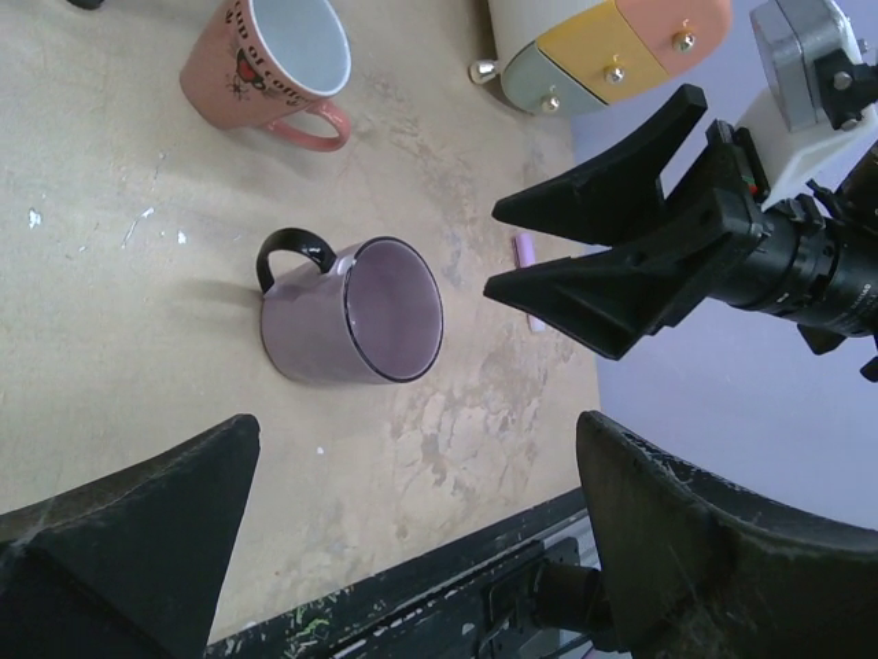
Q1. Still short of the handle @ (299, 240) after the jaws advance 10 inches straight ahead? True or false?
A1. false

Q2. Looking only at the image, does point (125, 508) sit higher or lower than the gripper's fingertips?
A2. lower

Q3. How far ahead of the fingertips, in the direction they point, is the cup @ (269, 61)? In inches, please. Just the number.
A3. 8.0

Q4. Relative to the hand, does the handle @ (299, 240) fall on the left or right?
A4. left

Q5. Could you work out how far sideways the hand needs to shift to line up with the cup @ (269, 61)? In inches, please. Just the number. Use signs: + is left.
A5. 3.2

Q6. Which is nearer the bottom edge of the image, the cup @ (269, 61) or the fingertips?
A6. the fingertips

